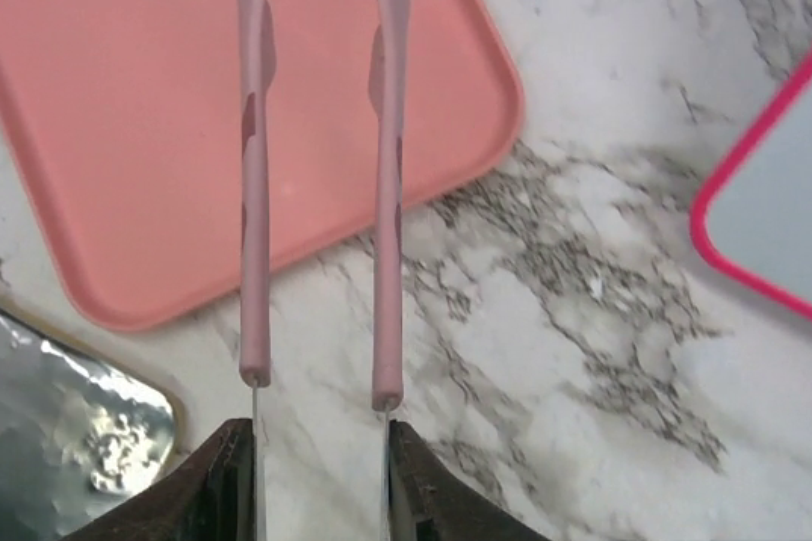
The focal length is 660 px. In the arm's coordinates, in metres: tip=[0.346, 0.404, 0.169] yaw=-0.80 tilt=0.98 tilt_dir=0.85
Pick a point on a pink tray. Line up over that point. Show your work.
Pink tray: pixel (108, 58)
Spot straight below the gripper: (375, 425)
Offset right in the image ≈ -0.125 m
Offset up in the image ≈ 0.174 m
Image right, in the arm's axes = (cos(yaw), sin(yaw)) = (cos(-0.80), sin(-0.80)) = (0.697, -0.717)
Image up, in the arm's axes = (-sin(yaw), cos(yaw)) = (0.717, 0.697)
Move = offset right × image right + offset up × image up = -0.125 × (0.697, -0.717) + 0.174 × (0.717, 0.697) = (0.038, 0.211) m
Target = tip + move = (0.346, 0.404) + (0.038, 0.211) = (0.384, 0.615) m
Distance to move = √(0.038² + 0.211²) = 0.214 m
Lined up before the move (within 0.02 m)? 0.214 ≥ 0.02, so no
